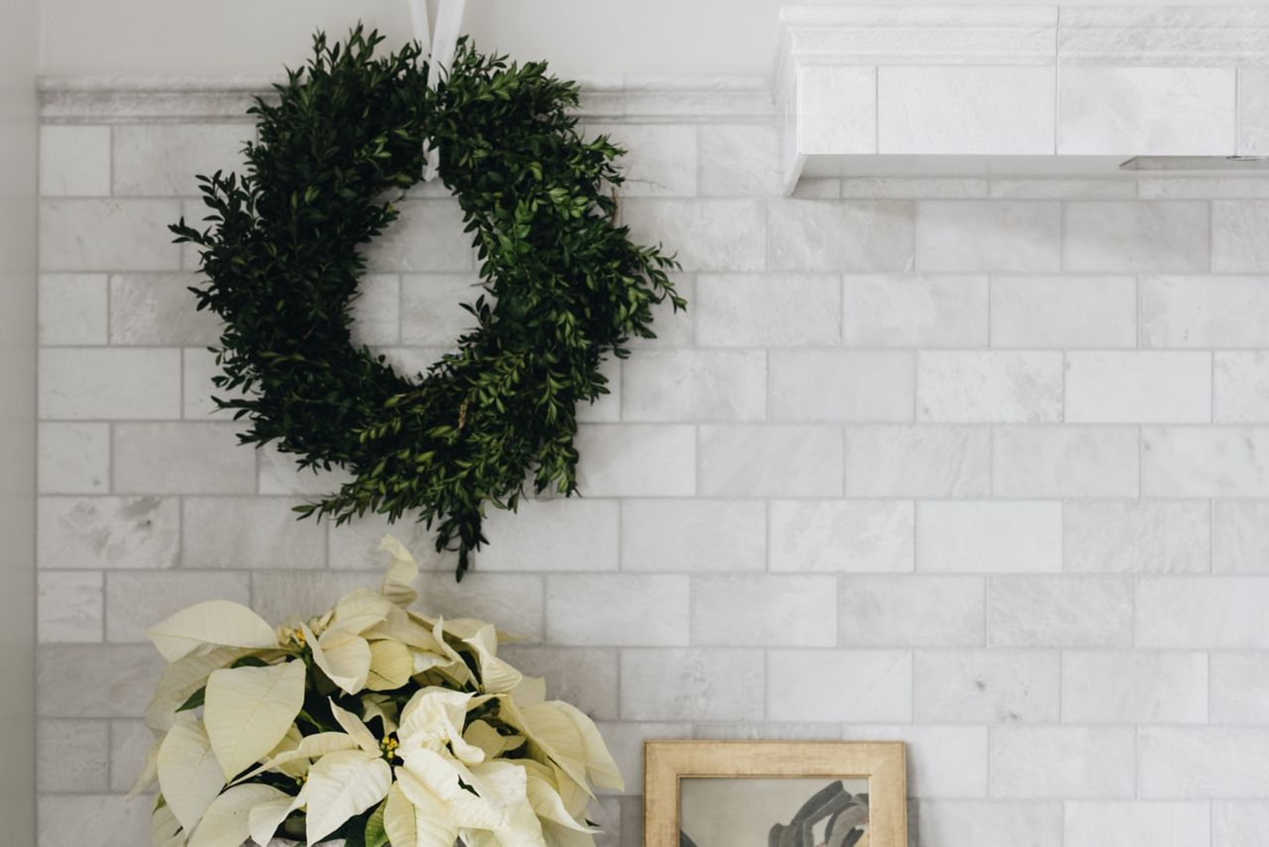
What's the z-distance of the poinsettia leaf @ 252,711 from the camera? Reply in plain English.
The distance between the lens and the poinsettia leaf @ 252,711 is 1.55 meters.
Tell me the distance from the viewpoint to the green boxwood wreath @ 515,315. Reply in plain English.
The green boxwood wreath @ 515,315 lies at roughly 1.75 meters from the camera.
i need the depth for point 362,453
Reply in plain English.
Relative to the camera, point 362,453 sits at a depth of 1.76 meters.
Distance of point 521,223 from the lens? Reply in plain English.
Point 521,223 is at a depth of 1.72 meters.
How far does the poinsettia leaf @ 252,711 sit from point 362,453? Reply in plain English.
Measured in 3D, the distance from point 362,453 to the poinsettia leaf @ 252,711 is 0.32 meters.
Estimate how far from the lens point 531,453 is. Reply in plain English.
From the look of it, point 531,453 is 1.77 meters from the camera.
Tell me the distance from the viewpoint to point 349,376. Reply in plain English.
The z-distance from the camera to point 349,376 is 1.76 meters.
